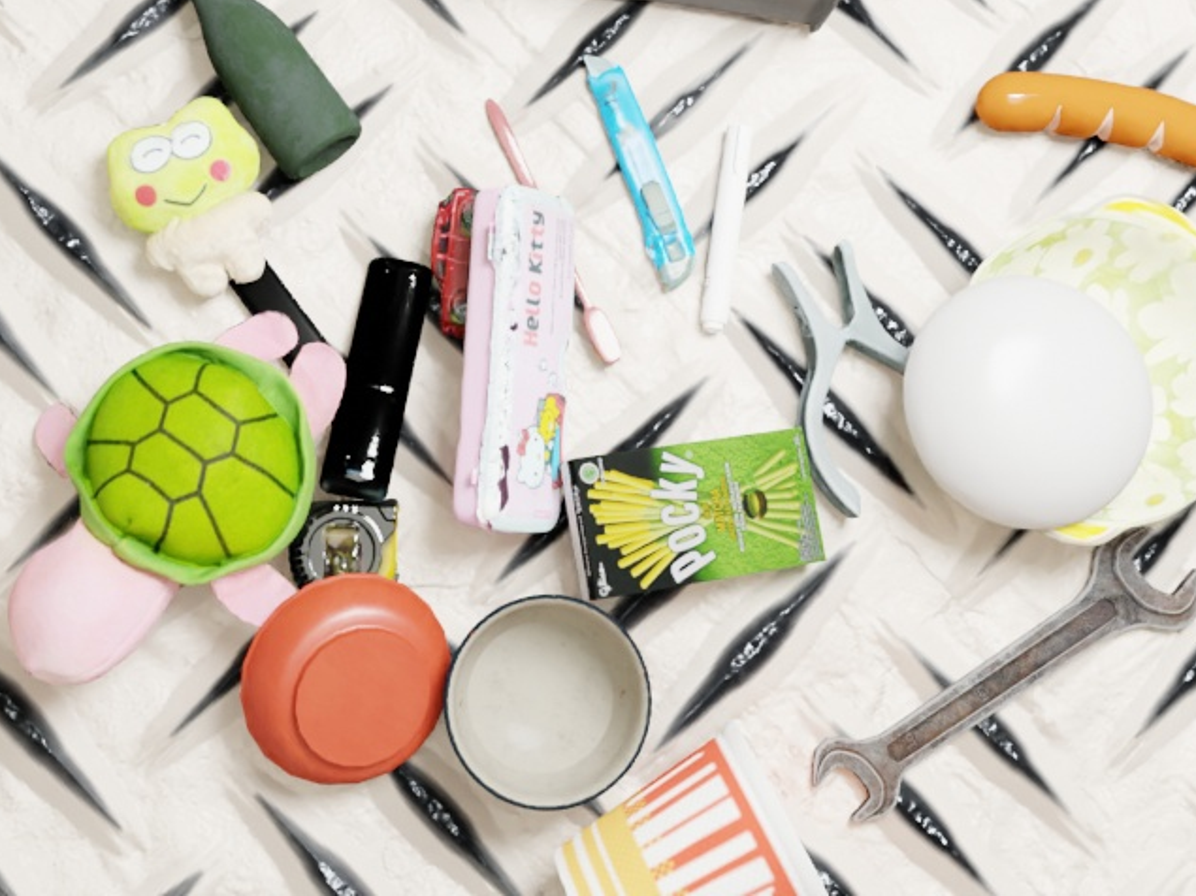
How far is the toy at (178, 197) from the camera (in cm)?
102.7
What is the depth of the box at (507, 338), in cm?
100.4
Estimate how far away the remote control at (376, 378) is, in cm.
101.7
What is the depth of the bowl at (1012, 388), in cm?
99.4
